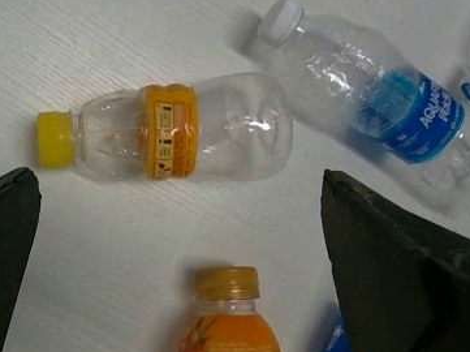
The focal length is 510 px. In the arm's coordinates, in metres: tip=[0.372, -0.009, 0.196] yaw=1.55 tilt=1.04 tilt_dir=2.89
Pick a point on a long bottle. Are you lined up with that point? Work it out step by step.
Long bottle: at (343, 73)
Spot straight below the gripper: (82, 180)
Gap right in the image ≈ 0.163 m
Gap up in the image ≈ 0.071 m
Image right, in the arm's axes = (cos(yaw), sin(yaw)) = (cos(1.55), sin(1.55)) = (0.021, 1.000)
Image up, in the arm's axes = (-sin(yaw), cos(yaw)) = (-1.000, 0.021)
Move = gap right × image right + gap up × image up = 0.163 × (0.021, 1.000) + 0.071 × (-1.000, 0.021) = (-0.068, 0.164) m
Target = tip + move = (0.372, -0.009) + (-0.068, 0.164) = (0.304, 0.155) m
Distance to move = √((-0.068)² + 0.164²) = 0.178 m
Lined up (within 0.02 m)? 0.178 ≥ 0.02, so no
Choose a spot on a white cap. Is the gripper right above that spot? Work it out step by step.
White cap: at (285, 14)
Spot straight below the gripper: (82, 180)
Gap right in the image ≈ 0.114 m
Gap up in the image ≈ 0.103 m
Image right, in the arm's axes = (cos(yaw), sin(yaw)) = (cos(1.55), sin(1.55)) = (0.021, 1.000)
Image up, in the arm's axes = (-sin(yaw), cos(yaw)) = (-1.000, 0.021)
Move = gap right × image right + gap up × image up = 0.114 × (0.021, 1.000) + 0.103 × (-1.000, 0.021) = (-0.101, 0.116) m
Target = tip + move = (0.372, -0.009) + (-0.101, 0.116) = (0.271, 0.107) m
Distance to move = √((-0.101)² + 0.116²) = 0.154 m
Lined up (within 0.02 m)? 0.154 ≥ 0.02, so no
